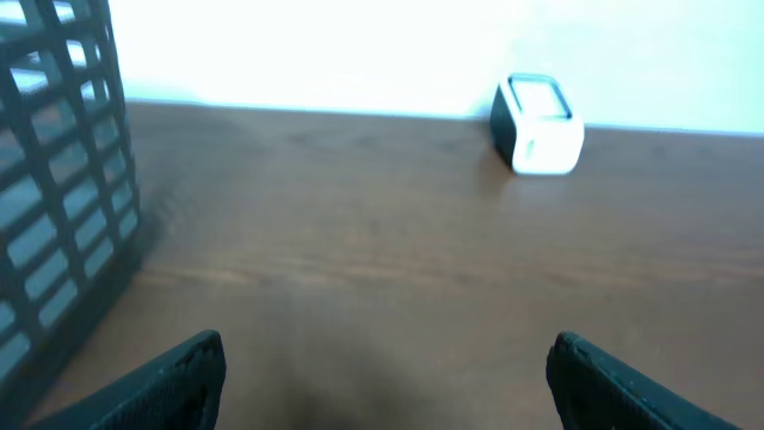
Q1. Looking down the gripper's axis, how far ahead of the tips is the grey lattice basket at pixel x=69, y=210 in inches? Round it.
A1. Roughly 5 inches.

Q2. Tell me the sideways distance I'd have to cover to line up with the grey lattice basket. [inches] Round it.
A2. Close to 7 inches to the left.

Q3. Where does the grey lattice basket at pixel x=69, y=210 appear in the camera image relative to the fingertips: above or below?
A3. In the camera image, the grey lattice basket at pixel x=69, y=210 is above the fingertips.

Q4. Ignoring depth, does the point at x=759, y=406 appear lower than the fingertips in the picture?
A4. Yes.

